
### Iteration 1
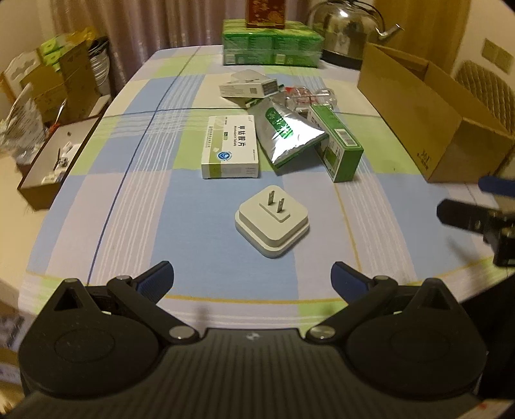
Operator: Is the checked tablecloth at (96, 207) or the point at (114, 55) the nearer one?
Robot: the checked tablecloth at (96, 207)
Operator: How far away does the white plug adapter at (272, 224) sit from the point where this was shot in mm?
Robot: 232 millimetres

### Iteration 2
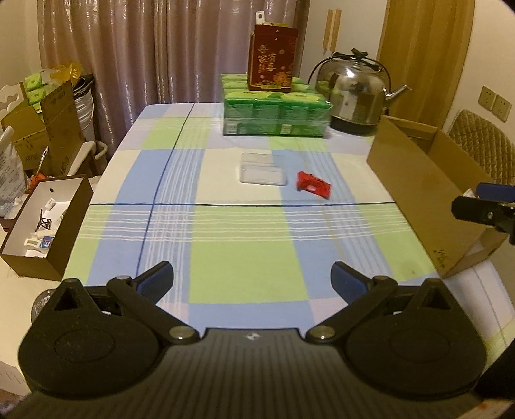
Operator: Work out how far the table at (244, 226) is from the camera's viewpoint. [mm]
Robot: 364 millimetres
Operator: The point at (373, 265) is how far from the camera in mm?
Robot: 324 millimetres
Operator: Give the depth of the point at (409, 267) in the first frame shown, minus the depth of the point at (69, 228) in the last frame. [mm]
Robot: -314 millimetres

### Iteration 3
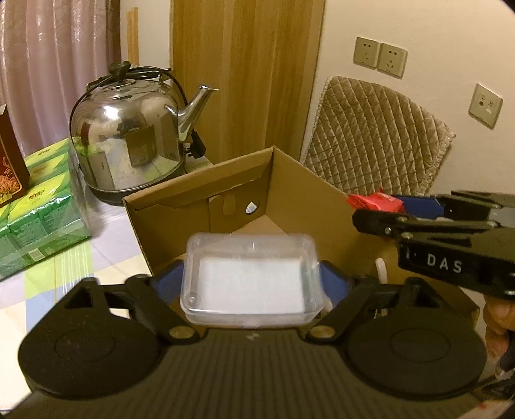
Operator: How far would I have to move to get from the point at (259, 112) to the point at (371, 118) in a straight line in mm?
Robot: 330 millimetres
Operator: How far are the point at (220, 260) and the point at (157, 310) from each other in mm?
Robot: 67 millimetres
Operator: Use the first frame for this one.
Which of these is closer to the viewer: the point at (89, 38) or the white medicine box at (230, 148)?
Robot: the white medicine box at (230, 148)
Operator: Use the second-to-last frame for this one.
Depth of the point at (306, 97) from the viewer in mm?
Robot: 542 millimetres
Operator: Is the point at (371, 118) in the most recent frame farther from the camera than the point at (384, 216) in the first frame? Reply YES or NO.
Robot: YES
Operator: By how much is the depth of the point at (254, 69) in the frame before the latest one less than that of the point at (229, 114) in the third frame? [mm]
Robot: 129 millimetres
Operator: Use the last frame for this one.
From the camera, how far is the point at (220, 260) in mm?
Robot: 135 millimetres
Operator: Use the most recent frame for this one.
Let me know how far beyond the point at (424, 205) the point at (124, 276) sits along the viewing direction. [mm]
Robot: 134 millimetres
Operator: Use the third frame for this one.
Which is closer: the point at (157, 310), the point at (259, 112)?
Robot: the point at (157, 310)
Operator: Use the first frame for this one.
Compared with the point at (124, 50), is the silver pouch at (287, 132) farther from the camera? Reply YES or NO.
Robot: NO
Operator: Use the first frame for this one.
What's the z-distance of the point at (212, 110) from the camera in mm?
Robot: 411 millimetres
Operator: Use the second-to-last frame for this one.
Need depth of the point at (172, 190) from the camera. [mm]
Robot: 406 millimetres
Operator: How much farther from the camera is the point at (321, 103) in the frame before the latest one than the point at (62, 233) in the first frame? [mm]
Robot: 294 millimetres
